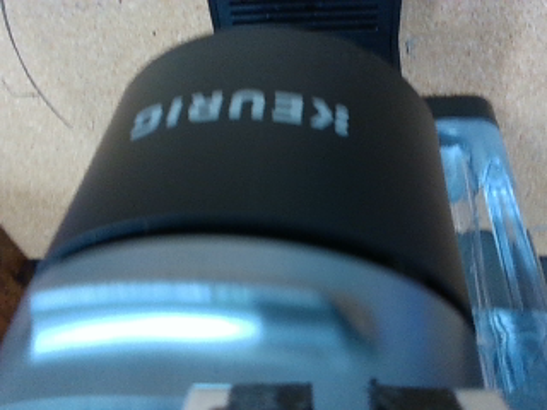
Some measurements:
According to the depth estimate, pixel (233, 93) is 133 mm from the camera.
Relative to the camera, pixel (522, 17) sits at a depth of 349 mm.
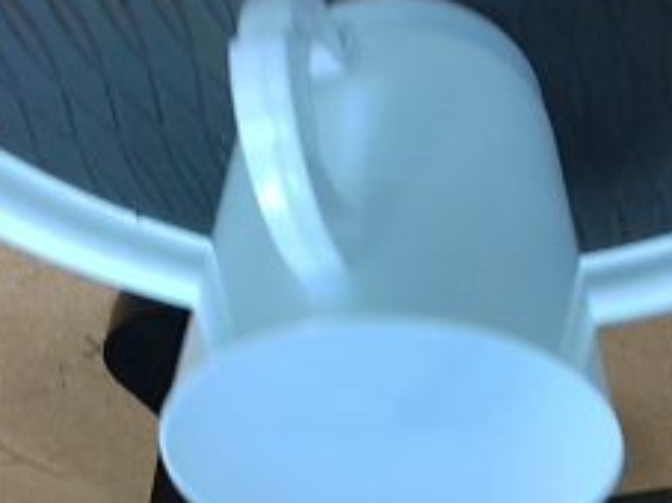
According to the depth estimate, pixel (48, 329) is 578 mm from the camera.
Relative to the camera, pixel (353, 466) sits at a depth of 173 mm.
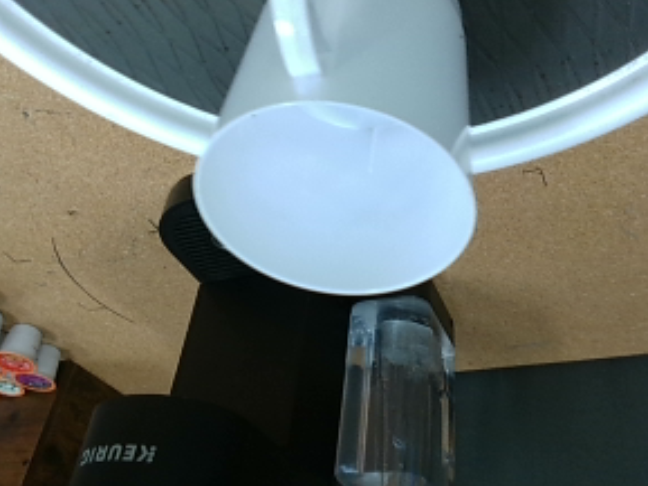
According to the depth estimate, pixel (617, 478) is 662 mm from the camera.
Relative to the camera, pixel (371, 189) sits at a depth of 224 mm.
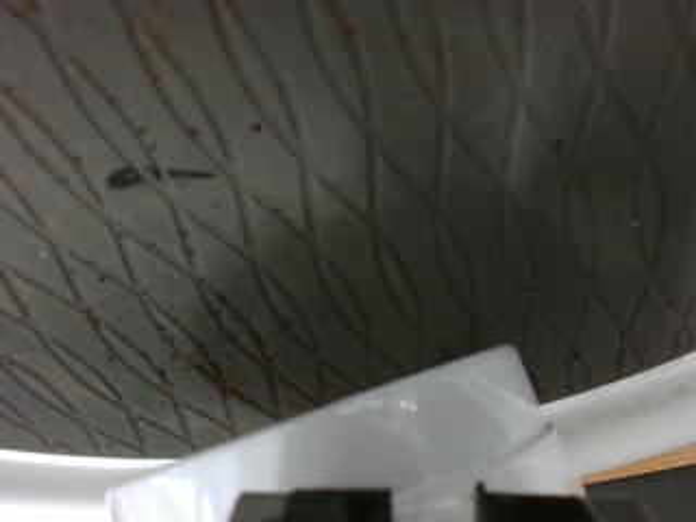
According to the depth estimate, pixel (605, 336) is 124 mm from the camera.
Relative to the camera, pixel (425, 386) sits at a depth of 130 mm.
